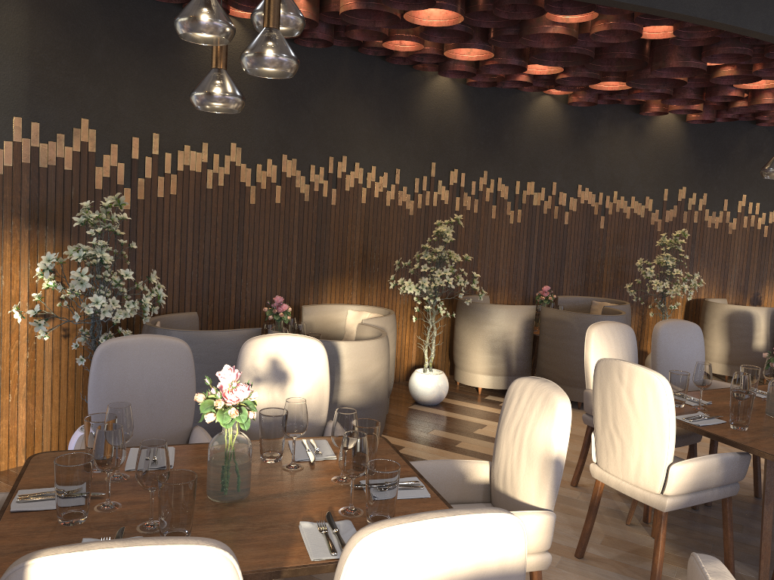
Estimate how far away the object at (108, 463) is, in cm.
196.1
